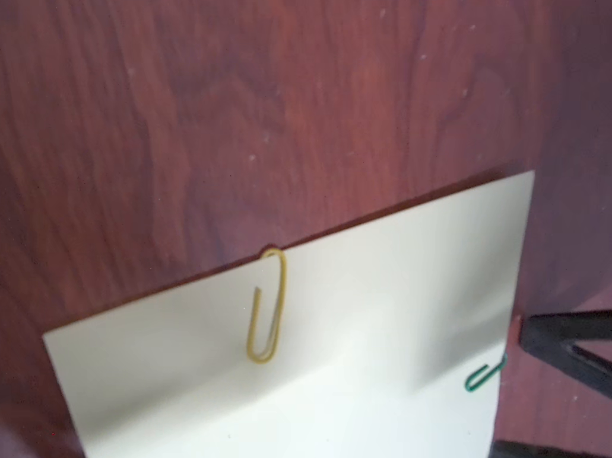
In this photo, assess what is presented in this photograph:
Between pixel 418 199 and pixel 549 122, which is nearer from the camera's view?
pixel 418 199

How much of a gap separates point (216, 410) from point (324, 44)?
0.088m

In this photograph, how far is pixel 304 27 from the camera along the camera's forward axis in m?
0.091

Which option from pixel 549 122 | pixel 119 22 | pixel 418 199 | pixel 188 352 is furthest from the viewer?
pixel 549 122

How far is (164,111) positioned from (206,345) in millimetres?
52

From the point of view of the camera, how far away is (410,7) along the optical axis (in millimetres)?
106

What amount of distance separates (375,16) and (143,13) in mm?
54

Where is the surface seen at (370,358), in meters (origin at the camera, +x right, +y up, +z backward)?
(0.019, -0.039, -0.130)

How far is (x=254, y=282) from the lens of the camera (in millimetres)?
98

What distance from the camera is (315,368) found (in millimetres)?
117

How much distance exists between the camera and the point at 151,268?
82mm

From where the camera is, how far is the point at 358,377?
0.422ft

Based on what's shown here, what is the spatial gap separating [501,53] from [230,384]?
0.114m

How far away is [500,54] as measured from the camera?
128 mm

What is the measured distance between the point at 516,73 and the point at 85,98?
0.121 meters

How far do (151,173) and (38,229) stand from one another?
2.4cm

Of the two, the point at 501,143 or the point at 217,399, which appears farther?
the point at 501,143

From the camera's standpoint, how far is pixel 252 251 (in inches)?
3.79

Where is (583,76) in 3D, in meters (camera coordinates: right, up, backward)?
(0.087, 0.046, -0.154)

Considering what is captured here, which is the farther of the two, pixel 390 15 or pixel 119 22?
pixel 390 15

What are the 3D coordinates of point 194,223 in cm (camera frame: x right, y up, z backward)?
(-2.5, 0.1, -8.6)

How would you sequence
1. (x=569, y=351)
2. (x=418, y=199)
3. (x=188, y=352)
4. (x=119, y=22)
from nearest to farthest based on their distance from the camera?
(x=119, y=22)
(x=188, y=352)
(x=418, y=199)
(x=569, y=351)

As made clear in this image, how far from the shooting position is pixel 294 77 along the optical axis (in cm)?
9.2
